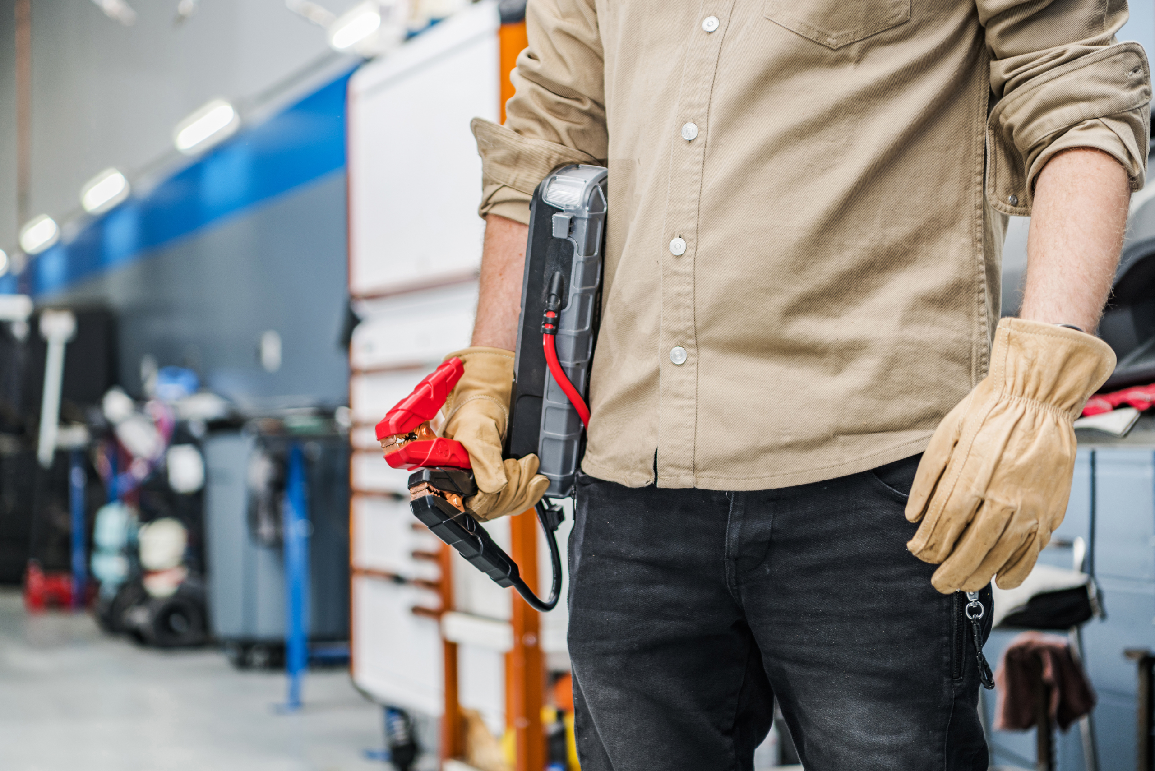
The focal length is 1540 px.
Depth to the glove cuff at (1049,364), please.
(a) 1.18 metres
(b) 2.33 metres
Answer: a
Depth to the tan leather work glove at (1006,457), please.
(a) 0.48 metres
(b) 0.75 metres
(c) 1.17 metres
Answer: c
Depth to the red jumper cable at (553,350), please.
(a) 1.44 metres
(b) 0.67 metres
Answer: a
Depth to the gray plastic housing at (578,319), please.
(a) 2.88 metres
(b) 1.45 metres
(c) 0.72 metres
(d) 0.36 metres
Answer: b
Depth to the point at (604,437), please.
(a) 2.44 metres
(b) 1.40 metres
(c) 7.48 metres
(d) 4.28 metres
Answer: b
Depth to the point at (703,70), please.
(a) 1.35 metres
(b) 0.92 metres
Answer: a
